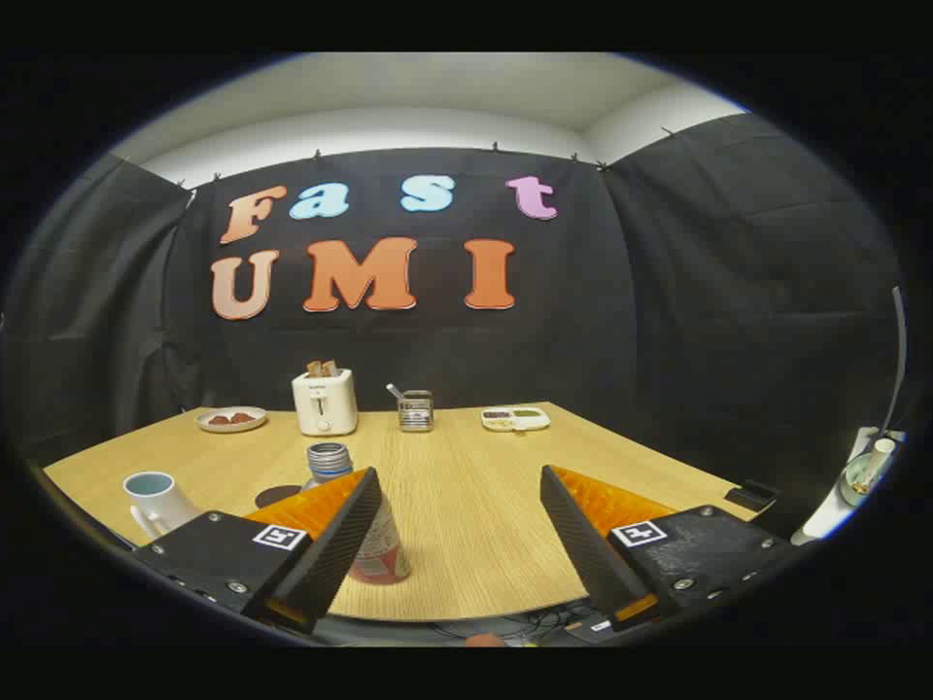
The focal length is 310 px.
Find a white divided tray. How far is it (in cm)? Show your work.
Location: (515, 418)
Edges: (481, 420), (548, 417)
Size in the image = √((548 − 481)² + (420 − 417)²) = 67 px
True size ≈ 16.9 cm
Distance from the camera = focal length × true size / size in the image = 310 × 16.9 / 67 = 78.2 cm
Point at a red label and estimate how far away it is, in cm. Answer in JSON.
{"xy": [383, 563], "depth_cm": 20.0}
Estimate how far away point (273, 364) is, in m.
0.94
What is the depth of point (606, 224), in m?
0.98
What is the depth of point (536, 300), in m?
0.97
